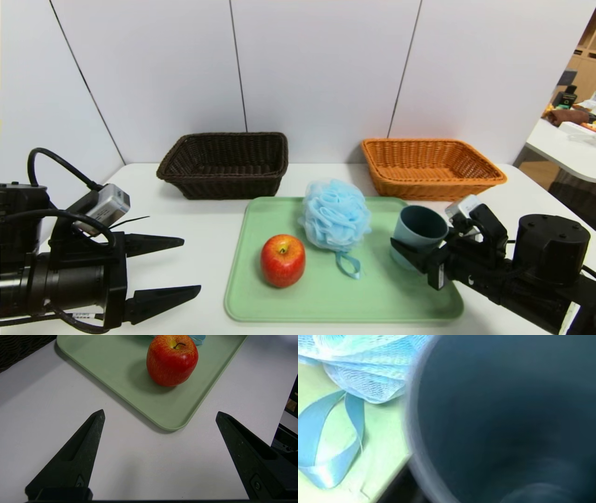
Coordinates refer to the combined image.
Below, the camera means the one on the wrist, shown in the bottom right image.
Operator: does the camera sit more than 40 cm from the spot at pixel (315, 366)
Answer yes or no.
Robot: no
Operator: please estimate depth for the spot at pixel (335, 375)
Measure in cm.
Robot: about 19.0 cm
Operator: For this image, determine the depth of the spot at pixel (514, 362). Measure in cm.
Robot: about 10.6 cm
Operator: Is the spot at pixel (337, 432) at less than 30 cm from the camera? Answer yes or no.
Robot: yes
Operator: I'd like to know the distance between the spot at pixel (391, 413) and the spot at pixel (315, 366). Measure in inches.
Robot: about 2.3 in
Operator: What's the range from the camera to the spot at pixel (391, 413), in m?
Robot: about 0.204 m
